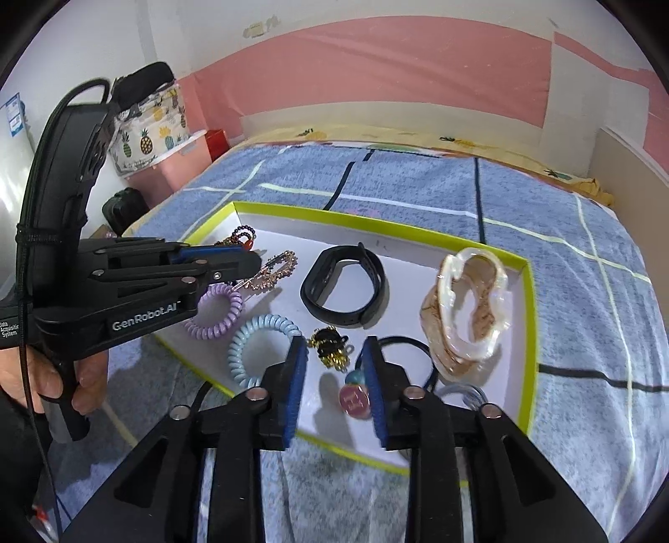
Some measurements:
Verify: width of the black wristband at (321,272) > 2.9 centimeters? Reply YES or NO. Answer: YES
dist the black wristband at (321,272) to the pineapple-print bag at (154,125) (centimetres)? Reply in plain English. Answer: My estimate is 134.3 centimeters.
Would you say the pineapple-print bag at (154,125) or the pink storage bin at (189,159) is farther from the camera? Reply in plain English. Answer: The pink storage bin is deeper.
